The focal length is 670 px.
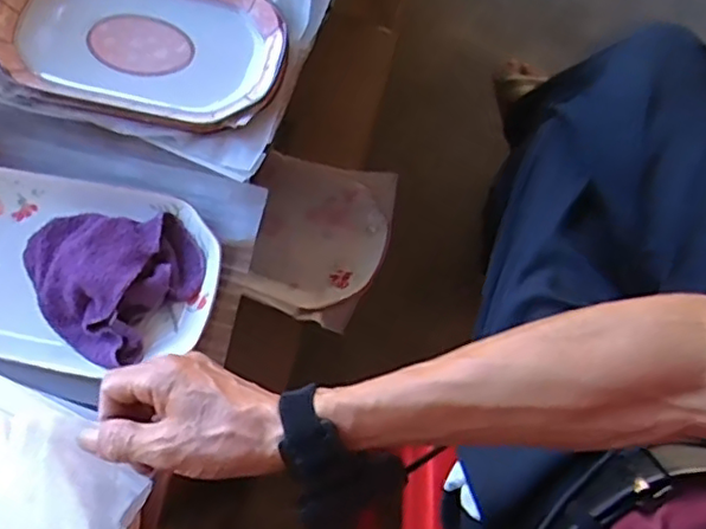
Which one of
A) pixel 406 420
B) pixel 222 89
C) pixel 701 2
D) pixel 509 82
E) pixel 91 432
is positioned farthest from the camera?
pixel 701 2

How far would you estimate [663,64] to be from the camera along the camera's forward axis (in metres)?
0.606

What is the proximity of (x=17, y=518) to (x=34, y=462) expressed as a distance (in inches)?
1.41

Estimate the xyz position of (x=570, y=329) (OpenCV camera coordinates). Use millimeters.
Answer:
(115, 35, 365)

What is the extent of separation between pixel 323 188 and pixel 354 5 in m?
0.285

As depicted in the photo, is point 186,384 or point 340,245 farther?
point 340,245

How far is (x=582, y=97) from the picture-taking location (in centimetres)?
66.1

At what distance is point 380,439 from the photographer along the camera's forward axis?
38.8cm

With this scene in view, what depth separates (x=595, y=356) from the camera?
354 millimetres

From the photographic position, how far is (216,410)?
39.6cm

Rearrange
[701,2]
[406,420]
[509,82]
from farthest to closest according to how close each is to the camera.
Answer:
[701,2], [509,82], [406,420]

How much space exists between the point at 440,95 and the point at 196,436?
1033 mm

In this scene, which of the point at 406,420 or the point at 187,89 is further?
the point at 187,89

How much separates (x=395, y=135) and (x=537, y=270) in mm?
745

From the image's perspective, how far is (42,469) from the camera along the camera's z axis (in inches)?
16.07

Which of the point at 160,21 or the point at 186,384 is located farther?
the point at 160,21

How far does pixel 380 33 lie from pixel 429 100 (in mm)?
366

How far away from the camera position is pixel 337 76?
950mm

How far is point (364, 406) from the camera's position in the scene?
38.2cm

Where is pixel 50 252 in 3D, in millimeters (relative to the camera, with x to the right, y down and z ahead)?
(-272, -11, 589)

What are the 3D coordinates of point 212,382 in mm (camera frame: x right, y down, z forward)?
(-86, 72, 407)

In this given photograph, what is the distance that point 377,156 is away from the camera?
4.265 ft

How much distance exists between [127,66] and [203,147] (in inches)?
4.80
